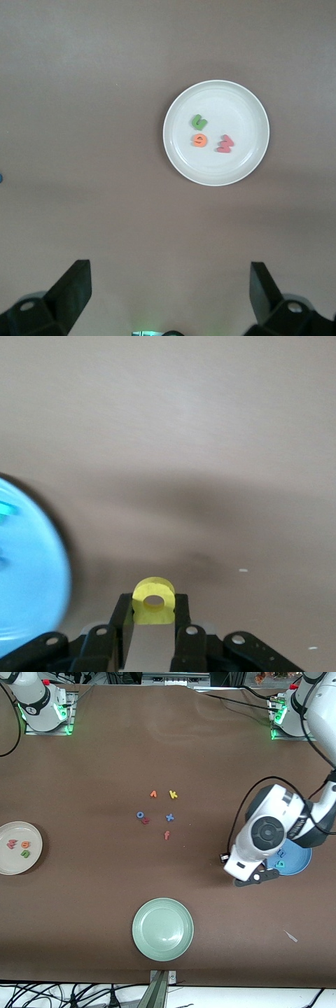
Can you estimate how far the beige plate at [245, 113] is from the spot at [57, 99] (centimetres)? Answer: ~35.7 centimetres
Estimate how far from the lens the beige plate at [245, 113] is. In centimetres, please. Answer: 49.8 centimetres, roughly.
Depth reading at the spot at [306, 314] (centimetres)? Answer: 9.7 centimetres from the camera.
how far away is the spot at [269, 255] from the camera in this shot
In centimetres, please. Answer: That's 57.7 centimetres.
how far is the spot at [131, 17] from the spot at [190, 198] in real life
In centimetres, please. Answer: Roughly 35.7 centimetres in a straight line.
